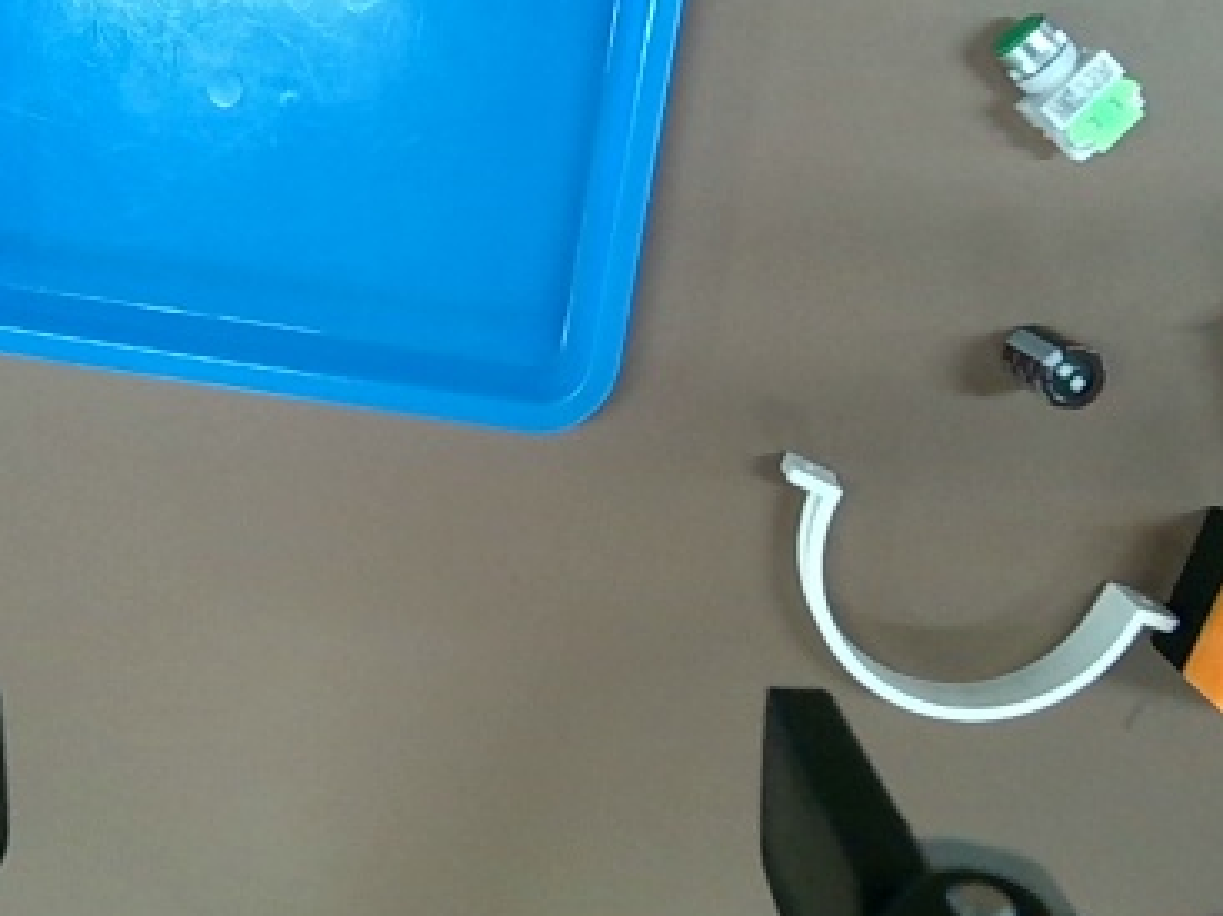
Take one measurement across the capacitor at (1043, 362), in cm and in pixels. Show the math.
Real size ≈ 4.4 cm
Edge pixels: (1005, 344), (1100, 391)
Apparent size = √((1100 − 1005)² + (391 − 344)²) = 106 px
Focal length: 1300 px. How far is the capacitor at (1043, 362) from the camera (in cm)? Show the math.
Depth = focal length × real size / apparent size = 1300 × 4.4 / 106 = 54.0 cm
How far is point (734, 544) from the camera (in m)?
0.621
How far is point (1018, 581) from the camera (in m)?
0.620
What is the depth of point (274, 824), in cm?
65.4
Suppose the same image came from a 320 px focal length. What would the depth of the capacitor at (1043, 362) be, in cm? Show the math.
Depth = focal length × real size / apparent size = 320 × 4.4 / 106 = 13.3 cm
